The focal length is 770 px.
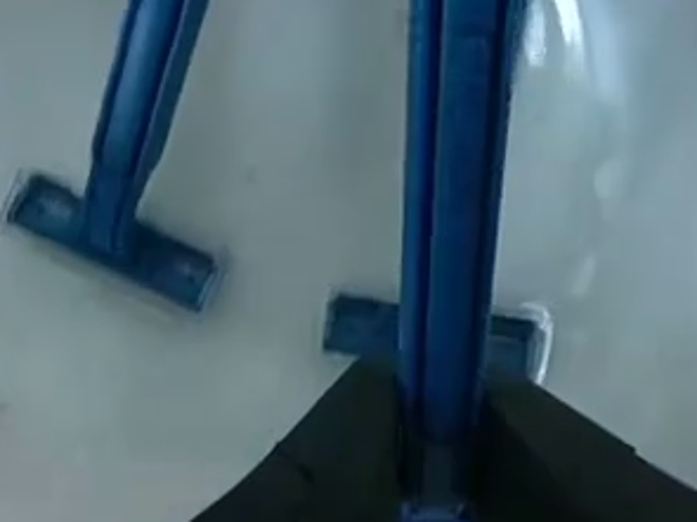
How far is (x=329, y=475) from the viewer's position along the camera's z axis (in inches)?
2.76

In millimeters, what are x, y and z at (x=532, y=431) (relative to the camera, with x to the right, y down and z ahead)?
(19, 18, 80)

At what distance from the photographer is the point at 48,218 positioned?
144 millimetres

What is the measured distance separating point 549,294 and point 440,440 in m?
0.069

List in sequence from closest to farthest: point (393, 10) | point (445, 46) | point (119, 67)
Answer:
point (445, 46), point (119, 67), point (393, 10)

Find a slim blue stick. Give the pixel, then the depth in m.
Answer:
(454, 102), 0.077 m

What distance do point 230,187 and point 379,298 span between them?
3.7 centimetres

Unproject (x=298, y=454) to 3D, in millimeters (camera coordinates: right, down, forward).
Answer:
(-5, 19, 75)

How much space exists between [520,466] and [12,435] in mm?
125

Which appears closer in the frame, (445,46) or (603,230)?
(445,46)

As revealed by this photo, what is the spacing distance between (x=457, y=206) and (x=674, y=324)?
0.090 m

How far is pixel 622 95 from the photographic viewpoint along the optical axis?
0.147 meters

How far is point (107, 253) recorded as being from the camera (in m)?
0.143

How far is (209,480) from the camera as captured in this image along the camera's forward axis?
0.536 ft

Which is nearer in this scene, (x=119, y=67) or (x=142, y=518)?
(x=119, y=67)

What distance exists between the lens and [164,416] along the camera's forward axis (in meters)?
0.159

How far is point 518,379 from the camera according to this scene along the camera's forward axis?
3.83 inches

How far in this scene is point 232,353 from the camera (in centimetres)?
15.7
